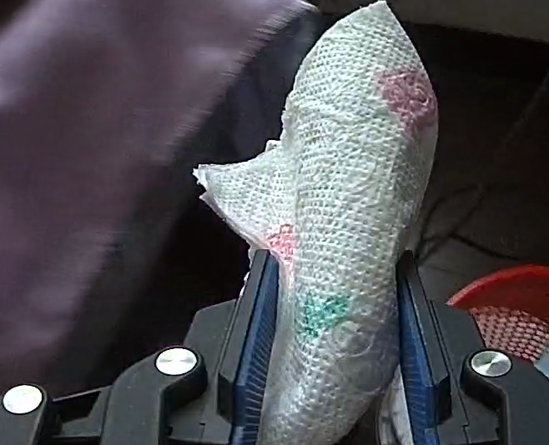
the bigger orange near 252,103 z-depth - not visible
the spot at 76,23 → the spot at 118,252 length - 0.08 m
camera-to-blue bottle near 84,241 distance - not visible
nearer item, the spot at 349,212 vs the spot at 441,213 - the spot at 349,212
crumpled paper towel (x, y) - 350,204
